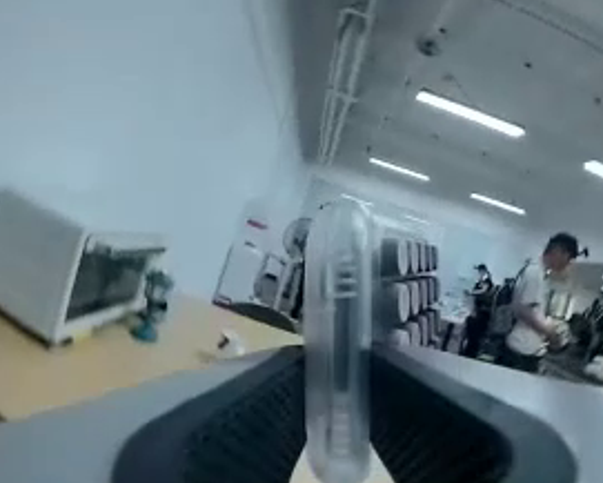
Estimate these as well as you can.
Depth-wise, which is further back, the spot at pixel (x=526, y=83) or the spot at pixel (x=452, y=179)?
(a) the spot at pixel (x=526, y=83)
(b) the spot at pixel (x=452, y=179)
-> b
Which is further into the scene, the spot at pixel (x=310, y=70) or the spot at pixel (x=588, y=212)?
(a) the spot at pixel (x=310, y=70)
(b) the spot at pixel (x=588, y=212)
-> b
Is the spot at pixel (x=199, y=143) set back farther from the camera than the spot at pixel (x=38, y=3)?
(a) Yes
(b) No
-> a
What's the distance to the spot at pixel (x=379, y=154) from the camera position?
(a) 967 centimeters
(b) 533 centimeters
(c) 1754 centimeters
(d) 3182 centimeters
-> b
